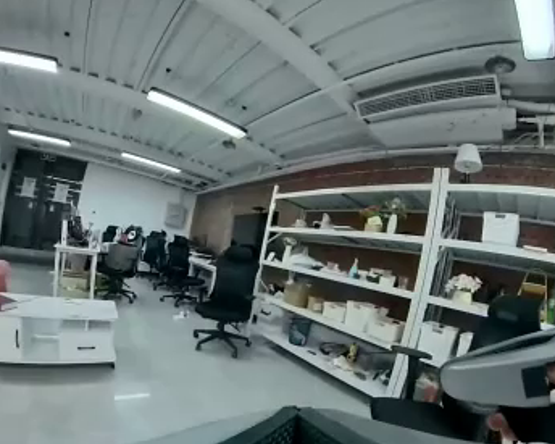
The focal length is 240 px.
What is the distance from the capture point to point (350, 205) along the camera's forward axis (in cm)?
279.5

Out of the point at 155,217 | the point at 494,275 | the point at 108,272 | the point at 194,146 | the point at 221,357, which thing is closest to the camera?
the point at 494,275

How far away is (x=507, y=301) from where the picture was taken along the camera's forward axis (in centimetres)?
87.6

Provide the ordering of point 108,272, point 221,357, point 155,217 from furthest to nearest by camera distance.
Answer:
point 155,217
point 108,272
point 221,357

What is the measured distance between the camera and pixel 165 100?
8.360 ft

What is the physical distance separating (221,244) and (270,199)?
1617mm

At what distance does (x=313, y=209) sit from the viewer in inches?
134.18

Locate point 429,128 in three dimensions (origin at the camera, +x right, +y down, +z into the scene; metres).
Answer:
(1.409, -0.961, 2.119)

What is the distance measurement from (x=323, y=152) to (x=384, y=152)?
1337 mm

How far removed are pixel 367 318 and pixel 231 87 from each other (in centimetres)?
286.9

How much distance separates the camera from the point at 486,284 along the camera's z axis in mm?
1452

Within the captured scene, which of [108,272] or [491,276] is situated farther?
[108,272]

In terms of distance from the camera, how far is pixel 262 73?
2.506m

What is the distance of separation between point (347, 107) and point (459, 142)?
115.6 cm

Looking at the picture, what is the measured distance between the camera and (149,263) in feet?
18.331

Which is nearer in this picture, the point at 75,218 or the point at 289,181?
the point at 75,218

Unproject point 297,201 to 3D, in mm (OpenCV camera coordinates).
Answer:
(250, -267, 3114)

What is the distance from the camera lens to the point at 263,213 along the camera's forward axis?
373.9cm

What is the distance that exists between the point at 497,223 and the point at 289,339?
225.8cm

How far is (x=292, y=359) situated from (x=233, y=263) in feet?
4.306

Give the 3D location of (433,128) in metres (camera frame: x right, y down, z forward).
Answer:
(1.431, -0.958, 2.098)

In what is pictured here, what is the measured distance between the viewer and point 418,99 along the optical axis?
1925mm

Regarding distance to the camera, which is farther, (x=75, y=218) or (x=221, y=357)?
(x=75, y=218)
